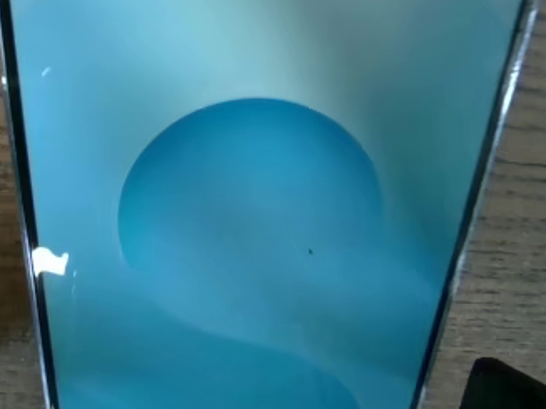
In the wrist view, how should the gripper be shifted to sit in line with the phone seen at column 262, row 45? Right by 0.9 cm and up by 5.8 cm
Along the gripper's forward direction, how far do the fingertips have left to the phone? 0.6 cm
